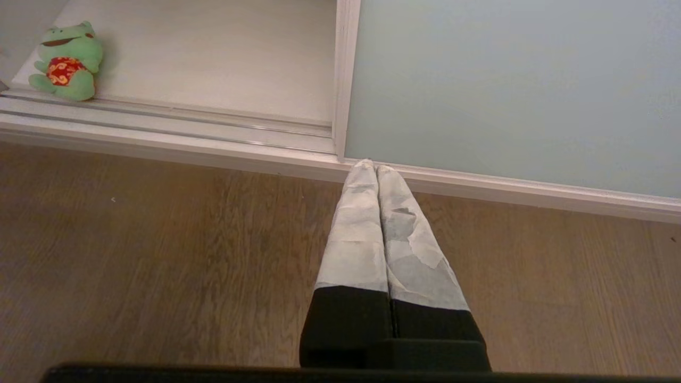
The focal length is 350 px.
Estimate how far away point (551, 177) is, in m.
0.699
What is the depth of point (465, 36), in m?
0.432
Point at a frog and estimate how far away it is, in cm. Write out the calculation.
Pixel: (69, 48)
Endpoints: (59, 96), (76, 25)
Apparent size = √((76 - 59)² + (96 - 25)²) = 73 px
Physical size ≈ 15.8 cm
Distance from the camera = focal length × physical size / apparent size = 350 × 15.8 / 73 = 75.8 cm
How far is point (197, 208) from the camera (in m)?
0.738
